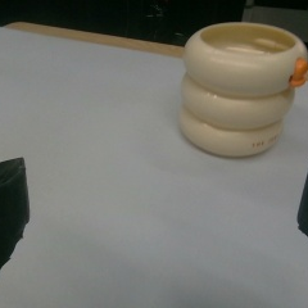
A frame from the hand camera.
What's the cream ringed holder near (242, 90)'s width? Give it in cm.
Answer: 9.7 centimeters
